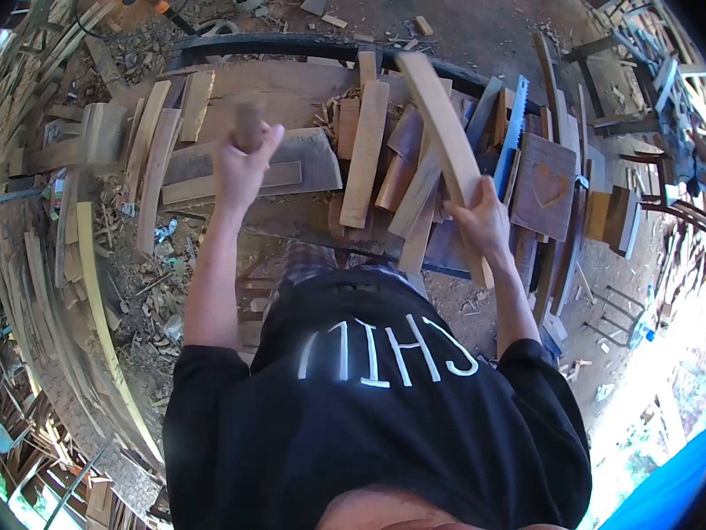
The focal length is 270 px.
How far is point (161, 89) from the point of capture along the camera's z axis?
17.46 inches

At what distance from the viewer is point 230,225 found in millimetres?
278

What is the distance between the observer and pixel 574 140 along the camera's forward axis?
50.4cm

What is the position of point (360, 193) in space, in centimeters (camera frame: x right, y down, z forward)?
(1.6, -13.7, 51.2)

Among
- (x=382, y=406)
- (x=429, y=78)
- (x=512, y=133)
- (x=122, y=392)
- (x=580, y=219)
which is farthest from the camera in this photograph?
(x=122, y=392)

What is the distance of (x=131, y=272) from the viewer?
1.314 m

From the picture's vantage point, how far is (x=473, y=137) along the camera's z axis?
1.681 feet

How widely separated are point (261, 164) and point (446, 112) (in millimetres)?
287

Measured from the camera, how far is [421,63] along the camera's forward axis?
340 millimetres

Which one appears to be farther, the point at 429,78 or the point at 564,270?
the point at 564,270

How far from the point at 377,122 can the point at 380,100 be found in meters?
0.055

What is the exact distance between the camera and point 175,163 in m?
0.457

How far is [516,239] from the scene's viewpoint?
570mm

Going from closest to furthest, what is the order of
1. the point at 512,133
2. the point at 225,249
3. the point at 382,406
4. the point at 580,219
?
the point at 382,406, the point at 225,249, the point at 512,133, the point at 580,219

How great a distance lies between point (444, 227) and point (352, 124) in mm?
291

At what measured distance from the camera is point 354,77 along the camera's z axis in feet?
1.651

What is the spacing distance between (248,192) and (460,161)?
0.307 metres

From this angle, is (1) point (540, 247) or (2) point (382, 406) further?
(1) point (540, 247)

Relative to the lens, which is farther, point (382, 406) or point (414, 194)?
point (414, 194)

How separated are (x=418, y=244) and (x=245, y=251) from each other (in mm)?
1001

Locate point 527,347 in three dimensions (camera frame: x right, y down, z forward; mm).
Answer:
(241, 112, 306)

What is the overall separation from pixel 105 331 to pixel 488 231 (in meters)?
2.315

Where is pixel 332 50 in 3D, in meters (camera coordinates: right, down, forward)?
(-0.042, -0.523, 0.509)
